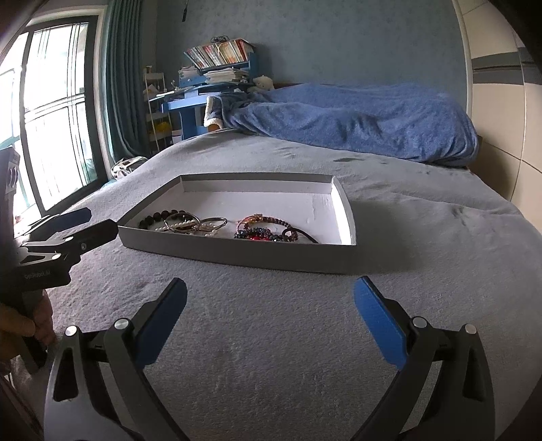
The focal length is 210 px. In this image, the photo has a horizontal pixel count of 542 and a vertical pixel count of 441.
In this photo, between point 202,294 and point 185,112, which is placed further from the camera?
point 185,112

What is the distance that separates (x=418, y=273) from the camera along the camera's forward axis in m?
0.18

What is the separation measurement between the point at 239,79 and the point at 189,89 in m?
0.45

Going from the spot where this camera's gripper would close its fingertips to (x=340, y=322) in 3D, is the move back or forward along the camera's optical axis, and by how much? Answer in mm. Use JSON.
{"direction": "forward", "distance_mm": 20}

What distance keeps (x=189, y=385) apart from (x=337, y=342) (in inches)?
4.42

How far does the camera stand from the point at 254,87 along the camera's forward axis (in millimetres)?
1440

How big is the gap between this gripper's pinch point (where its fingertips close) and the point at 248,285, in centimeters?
6.7

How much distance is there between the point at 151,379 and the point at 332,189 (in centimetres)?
35.0

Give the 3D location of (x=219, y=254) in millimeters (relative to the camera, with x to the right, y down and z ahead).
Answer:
(-50, 32, 206)

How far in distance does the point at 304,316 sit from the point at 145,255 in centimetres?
19.9

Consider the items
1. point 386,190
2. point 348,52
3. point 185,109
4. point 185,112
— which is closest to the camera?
point 386,190

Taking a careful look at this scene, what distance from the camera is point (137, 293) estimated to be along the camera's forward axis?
0.572 ft

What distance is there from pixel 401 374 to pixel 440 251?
0.26 metres

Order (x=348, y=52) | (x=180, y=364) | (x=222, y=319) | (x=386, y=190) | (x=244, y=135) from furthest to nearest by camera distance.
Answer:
(x=348, y=52) → (x=244, y=135) → (x=386, y=190) → (x=222, y=319) → (x=180, y=364)

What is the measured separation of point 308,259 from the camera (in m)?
0.19

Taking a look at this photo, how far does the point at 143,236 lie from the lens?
0.709 ft

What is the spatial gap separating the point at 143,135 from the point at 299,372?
7.505ft

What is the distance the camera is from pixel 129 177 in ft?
1.60

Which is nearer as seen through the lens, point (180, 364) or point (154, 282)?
point (180, 364)

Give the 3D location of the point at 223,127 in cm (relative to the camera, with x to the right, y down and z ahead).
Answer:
(-23.7, -50.5, 100.8)

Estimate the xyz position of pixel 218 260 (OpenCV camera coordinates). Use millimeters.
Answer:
(-52, 39, 212)

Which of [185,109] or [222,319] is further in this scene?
[185,109]

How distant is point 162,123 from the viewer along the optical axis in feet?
6.13

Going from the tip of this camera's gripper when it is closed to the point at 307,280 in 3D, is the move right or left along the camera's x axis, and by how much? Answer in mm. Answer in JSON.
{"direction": "right", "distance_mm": 36}

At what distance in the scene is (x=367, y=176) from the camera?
0.46 metres

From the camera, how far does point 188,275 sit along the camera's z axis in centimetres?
20.0

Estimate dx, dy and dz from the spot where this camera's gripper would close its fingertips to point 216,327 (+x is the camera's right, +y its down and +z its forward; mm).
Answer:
(-42, 47, 19)
